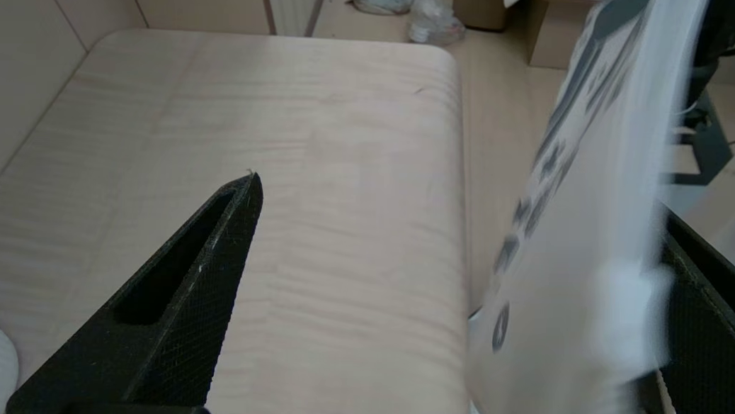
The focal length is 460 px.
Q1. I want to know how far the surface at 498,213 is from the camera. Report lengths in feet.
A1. 4.1

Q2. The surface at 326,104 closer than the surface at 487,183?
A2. yes

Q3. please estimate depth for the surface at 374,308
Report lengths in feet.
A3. 1.0

